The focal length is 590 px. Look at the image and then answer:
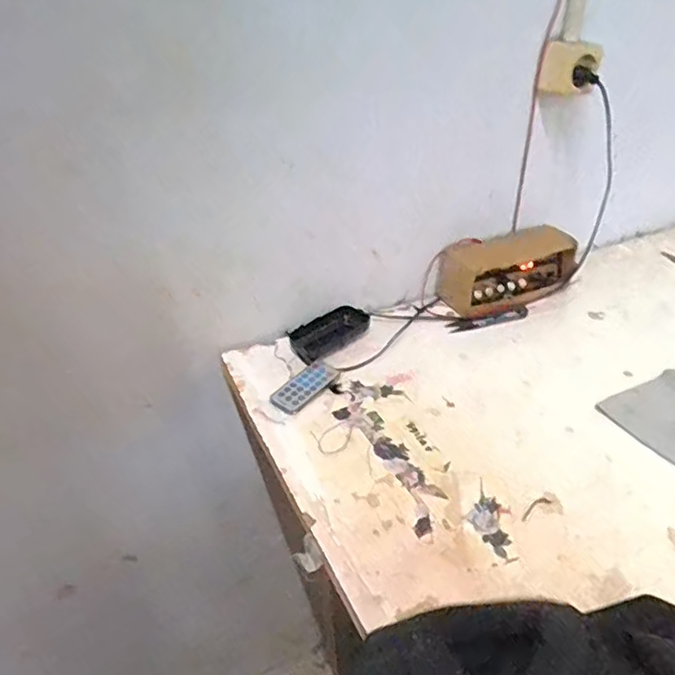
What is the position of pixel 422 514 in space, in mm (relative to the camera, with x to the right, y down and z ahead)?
(77, 160, 534)

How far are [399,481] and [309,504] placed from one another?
0.090 m

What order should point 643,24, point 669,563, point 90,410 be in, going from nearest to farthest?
point 669,563 < point 90,410 < point 643,24

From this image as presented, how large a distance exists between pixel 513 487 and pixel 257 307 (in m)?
0.375

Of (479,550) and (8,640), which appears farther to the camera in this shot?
(8,640)

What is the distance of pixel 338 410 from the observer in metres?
0.652

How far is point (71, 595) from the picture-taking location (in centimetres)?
85.5

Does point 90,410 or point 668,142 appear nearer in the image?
point 90,410

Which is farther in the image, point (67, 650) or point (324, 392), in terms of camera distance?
point (67, 650)

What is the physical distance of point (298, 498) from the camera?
558 mm

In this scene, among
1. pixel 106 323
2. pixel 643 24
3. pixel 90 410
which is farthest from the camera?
pixel 643 24

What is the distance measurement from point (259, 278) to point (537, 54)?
1.425 ft

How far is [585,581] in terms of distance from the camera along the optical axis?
0.480 meters

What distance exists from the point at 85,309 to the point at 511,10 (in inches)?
22.70

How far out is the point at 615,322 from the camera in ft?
2.519

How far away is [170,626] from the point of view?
936 millimetres

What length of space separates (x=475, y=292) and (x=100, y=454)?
54.5cm

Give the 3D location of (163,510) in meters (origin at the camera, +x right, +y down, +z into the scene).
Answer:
(-0.261, 0.258, 0.875)

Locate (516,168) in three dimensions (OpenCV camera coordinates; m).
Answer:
(0.241, -0.227, 0.793)

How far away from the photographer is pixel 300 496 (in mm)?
557

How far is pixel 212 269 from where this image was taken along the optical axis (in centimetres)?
65.6

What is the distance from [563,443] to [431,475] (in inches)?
5.68

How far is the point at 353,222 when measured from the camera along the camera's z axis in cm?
74.4
